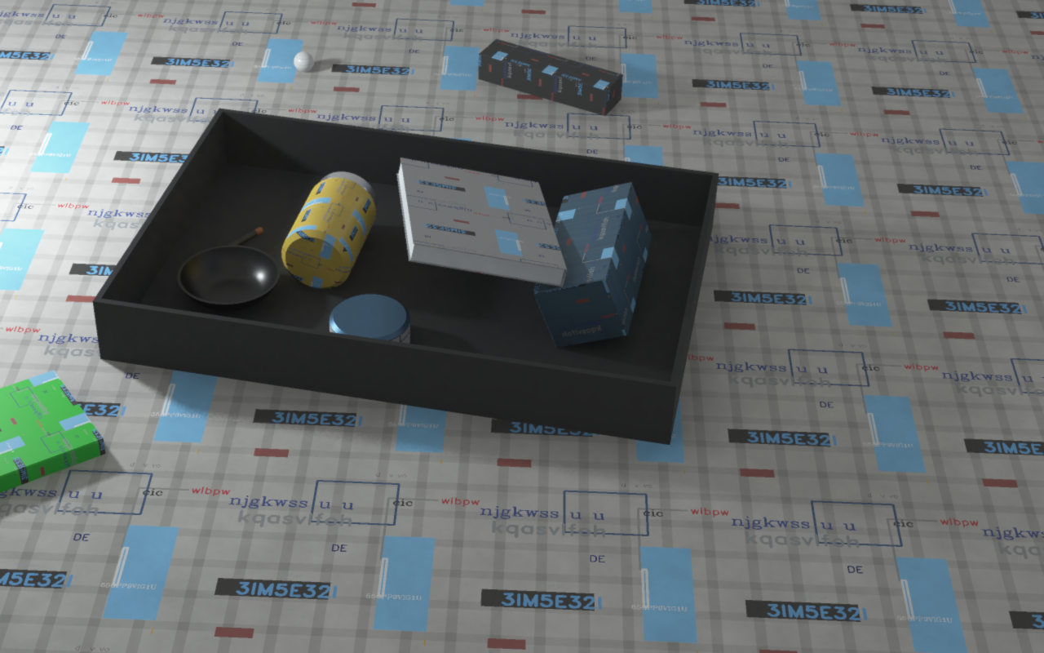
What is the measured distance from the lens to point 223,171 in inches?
85.28

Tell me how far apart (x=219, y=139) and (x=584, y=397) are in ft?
2.065

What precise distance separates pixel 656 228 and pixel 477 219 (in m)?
0.273

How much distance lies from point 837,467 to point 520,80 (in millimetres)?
791

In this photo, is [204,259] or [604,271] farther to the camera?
[204,259]

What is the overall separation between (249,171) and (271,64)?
27.0 centimetres

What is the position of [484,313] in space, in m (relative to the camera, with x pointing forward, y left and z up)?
(1.956, 0.041, 0.014)

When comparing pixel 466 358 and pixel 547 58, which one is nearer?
pixel 466 358

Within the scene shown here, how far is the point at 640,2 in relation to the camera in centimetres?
256.6

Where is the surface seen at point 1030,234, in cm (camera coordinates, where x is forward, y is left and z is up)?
(212.1, -60.1, 10.8)

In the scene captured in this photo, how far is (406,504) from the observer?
67.49 inches

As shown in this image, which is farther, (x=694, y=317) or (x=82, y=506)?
(x=694, y=317)

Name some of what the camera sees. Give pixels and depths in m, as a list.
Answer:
- book (478, 223): 1.910 m
- box (550, 77): 2.314 m

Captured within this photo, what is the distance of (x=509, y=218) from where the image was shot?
194.3 cm

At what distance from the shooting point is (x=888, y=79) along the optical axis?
2.409m

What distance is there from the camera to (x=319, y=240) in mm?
1935

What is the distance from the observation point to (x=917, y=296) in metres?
2.014

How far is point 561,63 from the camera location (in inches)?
91.93
